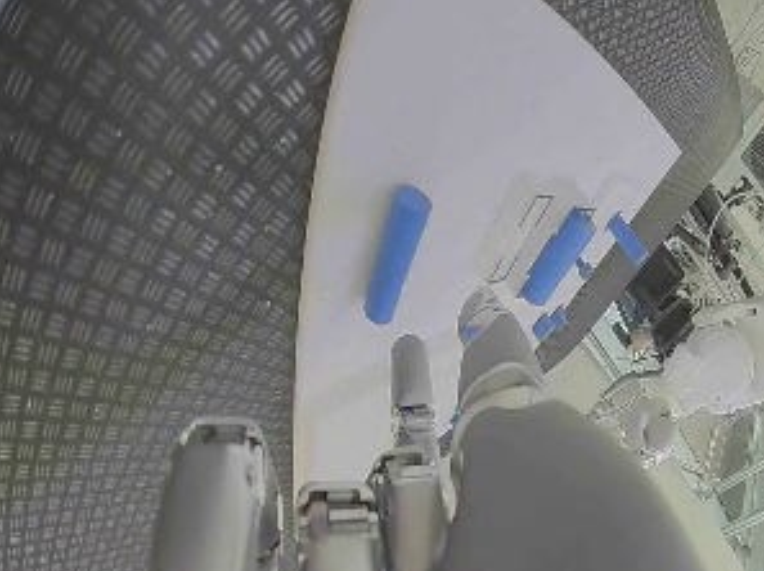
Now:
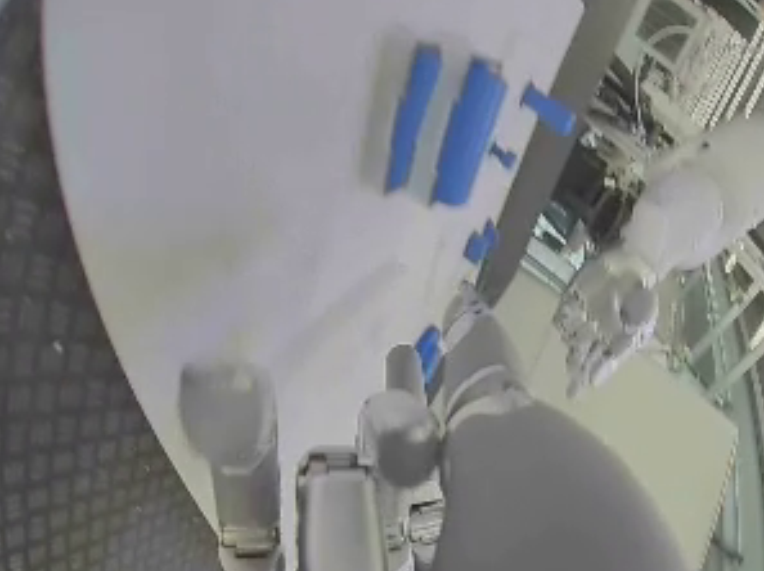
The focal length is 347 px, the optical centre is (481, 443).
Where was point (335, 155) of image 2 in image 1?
[462, 250]
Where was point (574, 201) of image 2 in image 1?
[647, 299]
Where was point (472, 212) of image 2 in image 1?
[546, 306]
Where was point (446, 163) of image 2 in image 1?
[536, 271]
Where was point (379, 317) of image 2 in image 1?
[455, 359]
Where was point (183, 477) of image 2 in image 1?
[295, 418]
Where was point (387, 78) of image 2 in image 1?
[510, 207]
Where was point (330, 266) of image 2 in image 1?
[436, 316]
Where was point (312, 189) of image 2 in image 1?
[442, 267]
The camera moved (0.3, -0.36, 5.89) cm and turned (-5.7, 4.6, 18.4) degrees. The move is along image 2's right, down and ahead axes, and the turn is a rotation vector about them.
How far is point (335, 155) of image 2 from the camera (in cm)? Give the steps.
In image 1: (462, 250)
Lens distortion: too large to triangulate
Estimated depth ≈ 11.0 cm
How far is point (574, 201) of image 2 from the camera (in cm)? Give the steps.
In image 1: (647, 299)
Lens distortion: too large to triangulate
Estimated depth ≈ 164.9 cm
